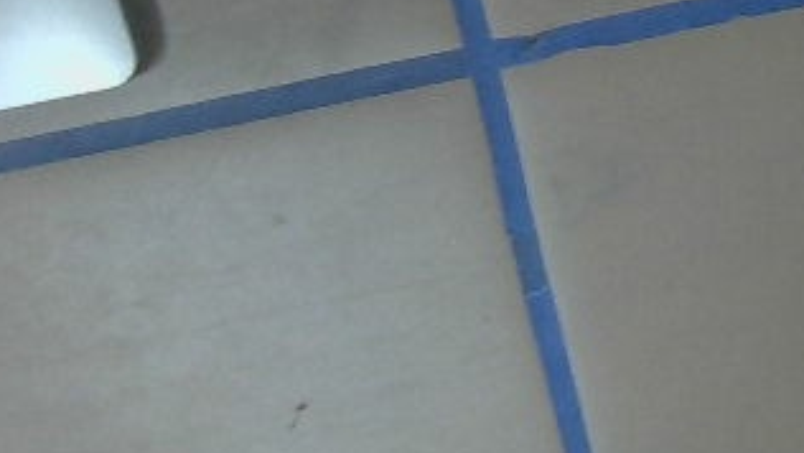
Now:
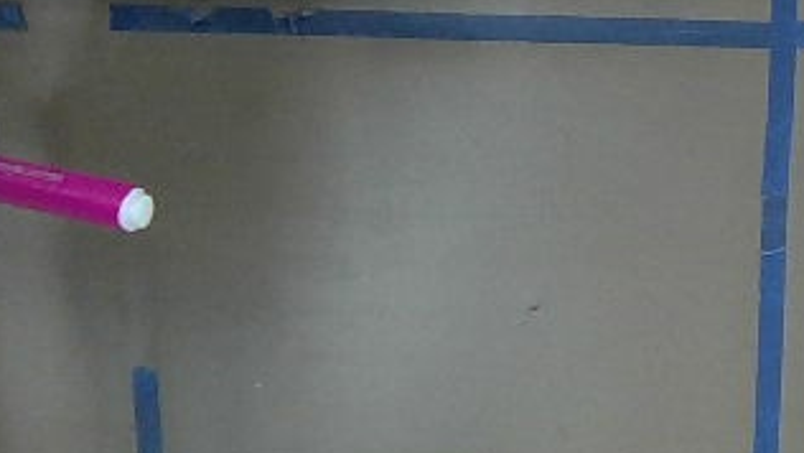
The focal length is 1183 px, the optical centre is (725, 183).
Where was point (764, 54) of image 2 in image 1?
[466, 84]
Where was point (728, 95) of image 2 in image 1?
[440, 137]
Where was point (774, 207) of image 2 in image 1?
[526, 244]
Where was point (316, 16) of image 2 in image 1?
out of view
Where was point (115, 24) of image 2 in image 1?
out of view
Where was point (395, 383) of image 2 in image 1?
out of view
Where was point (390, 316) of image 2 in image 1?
[154, 448]
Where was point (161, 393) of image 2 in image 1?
out of view
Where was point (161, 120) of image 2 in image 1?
out of view
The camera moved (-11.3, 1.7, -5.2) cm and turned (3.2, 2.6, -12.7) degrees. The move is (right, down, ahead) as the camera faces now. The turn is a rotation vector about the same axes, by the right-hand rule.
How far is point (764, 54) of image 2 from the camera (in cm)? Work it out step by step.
In image 1: (466, 84)
Lens distortion: small
With the camera's turn undone = (466, 84) rotated by (-3.2, -2.6, 12.7) degrees = (432, 88)
Disparity in x = 432 - 764 = -332 px
Pixels from centre = 432 - 725 = -293 px
Depth = (focal length · move right - pixels from centre · move ahead) / disparity = (1183 · (-11.3) - (-293) · (-5.2)) / (-332) = (-13367.9 - 1523.6) / (-332) = -14891.5 / (-332) = 44.9 cm
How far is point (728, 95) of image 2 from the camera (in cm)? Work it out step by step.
In image 1: (440, 137)
Lens distortion: small
With the camera's turn undone = (440, 137) rotated by (-3.2, -2.6, 12.7) degrees = (394, 134)
Disparity in x = 394 - 728 = -334 px
Pixels from centre = 394 - 725 = -331 px
Depth = (focal length · move right - pixels from centre · move ahead) / disparity = (1183 · (-11.3) - (-331) · (-5.2)) / (-334) = (-13367.9 - 1721.2) / (-334) = -15089.1 / (-334) = 45.2 cm
